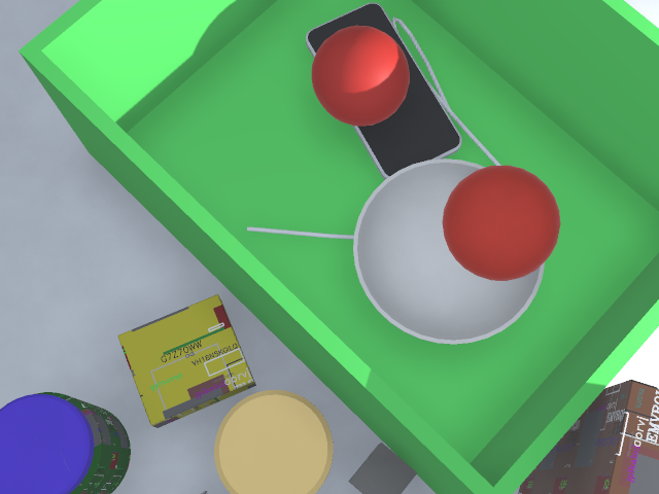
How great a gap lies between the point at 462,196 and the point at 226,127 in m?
0.23

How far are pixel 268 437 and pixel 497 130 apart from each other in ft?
1.03

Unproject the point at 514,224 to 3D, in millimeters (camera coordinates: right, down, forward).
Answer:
(121, -15, 557)

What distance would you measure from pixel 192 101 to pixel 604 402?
1.351 feet

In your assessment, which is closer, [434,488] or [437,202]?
[434,488]

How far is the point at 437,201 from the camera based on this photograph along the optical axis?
672mm

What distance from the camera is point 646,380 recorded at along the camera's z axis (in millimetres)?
655

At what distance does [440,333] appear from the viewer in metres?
0.63

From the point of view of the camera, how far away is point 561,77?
65.3cm

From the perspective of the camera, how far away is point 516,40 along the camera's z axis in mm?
663

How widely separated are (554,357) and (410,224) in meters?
0.15

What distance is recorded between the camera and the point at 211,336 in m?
0.63

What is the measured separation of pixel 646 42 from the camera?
55.1cm

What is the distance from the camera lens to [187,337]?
632mm

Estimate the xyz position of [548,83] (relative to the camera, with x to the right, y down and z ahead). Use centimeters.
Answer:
(17.4, -13.0, 67.4)

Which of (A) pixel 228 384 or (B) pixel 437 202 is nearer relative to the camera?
(A) pixel 228 384

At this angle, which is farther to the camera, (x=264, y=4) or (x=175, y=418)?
(x=264, y=4)
